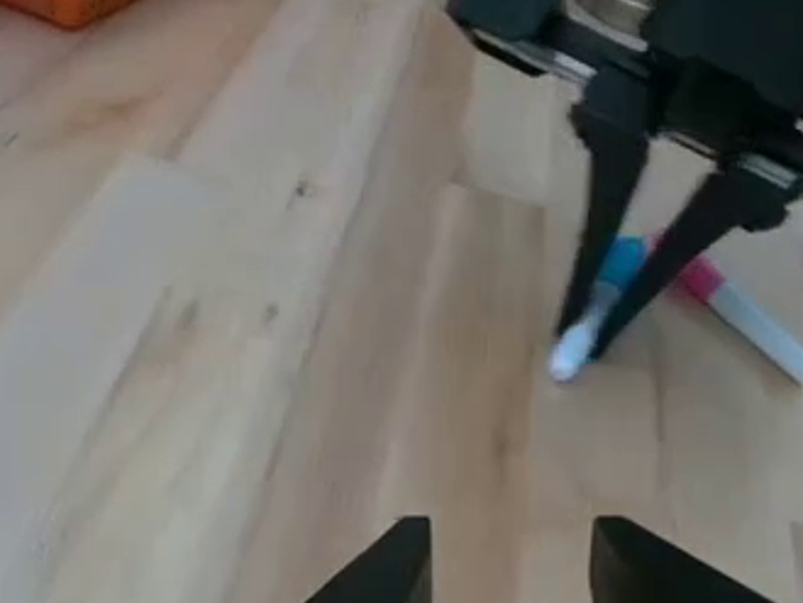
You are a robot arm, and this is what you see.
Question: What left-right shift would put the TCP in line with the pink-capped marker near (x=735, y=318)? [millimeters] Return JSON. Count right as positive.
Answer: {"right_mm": 102}

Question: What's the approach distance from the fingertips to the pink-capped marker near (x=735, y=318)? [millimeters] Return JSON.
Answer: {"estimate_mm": 208}

